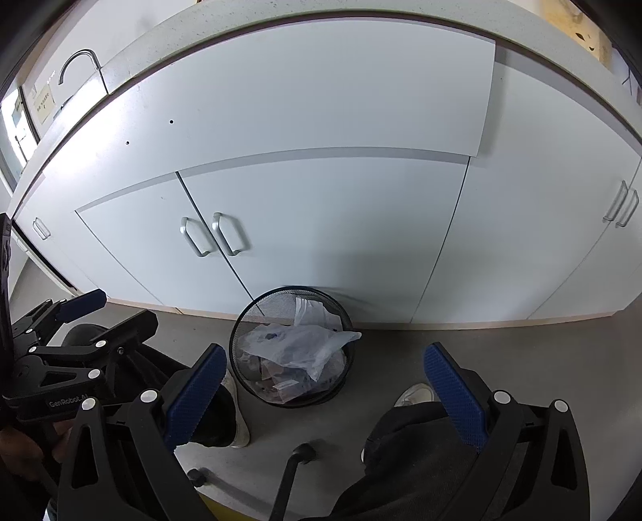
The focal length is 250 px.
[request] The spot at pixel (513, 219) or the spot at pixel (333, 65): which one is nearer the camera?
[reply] spot at pixel (333, 65)
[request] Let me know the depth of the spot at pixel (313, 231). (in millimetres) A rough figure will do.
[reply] 390
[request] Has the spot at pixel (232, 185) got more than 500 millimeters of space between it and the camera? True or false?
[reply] false
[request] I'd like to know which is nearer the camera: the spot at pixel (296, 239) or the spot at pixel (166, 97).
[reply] spot at pixel (166, 97)
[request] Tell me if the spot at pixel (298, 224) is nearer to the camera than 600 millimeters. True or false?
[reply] true
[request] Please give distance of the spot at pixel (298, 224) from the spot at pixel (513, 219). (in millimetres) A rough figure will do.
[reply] 351
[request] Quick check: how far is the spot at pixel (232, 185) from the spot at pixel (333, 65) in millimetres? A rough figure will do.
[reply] 219
